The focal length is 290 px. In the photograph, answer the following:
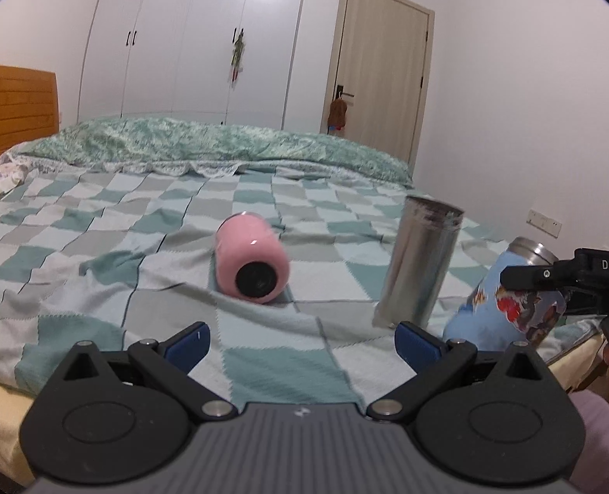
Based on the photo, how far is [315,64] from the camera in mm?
1967

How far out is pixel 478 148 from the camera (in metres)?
1.760

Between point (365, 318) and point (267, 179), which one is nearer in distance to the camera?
point (365, 318)

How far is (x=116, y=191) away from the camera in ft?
2.151

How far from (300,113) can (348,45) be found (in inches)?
28.91

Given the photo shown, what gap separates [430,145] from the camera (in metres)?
2.309

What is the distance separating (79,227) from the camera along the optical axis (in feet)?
1.424

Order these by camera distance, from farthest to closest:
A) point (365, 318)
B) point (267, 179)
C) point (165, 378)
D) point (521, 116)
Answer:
point (521, 116) > point (267, 179) > point (365, 318) > point (165, 378)

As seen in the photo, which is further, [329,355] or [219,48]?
[219,48]

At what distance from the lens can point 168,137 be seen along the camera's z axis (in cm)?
102.6

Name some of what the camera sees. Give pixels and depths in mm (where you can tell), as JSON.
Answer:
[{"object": "pink cup", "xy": [252, 263], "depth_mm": 296}, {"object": "steel cup", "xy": [419, 265], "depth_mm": 263}, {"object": "checkered blanket", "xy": [149, 242], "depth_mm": 408}, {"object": "blue cartoon cup", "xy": [510, 300]}]

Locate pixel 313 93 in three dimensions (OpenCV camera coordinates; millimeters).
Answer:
(69, -1215, 2065)

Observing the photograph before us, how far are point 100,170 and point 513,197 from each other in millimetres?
2135

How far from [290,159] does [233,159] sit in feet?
0.689

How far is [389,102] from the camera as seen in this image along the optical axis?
2219 millimetres

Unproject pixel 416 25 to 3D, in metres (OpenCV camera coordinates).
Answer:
(1.023, -2.045, 1.938)

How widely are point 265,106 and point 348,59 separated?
799mm

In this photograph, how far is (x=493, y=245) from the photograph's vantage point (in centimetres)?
61.7
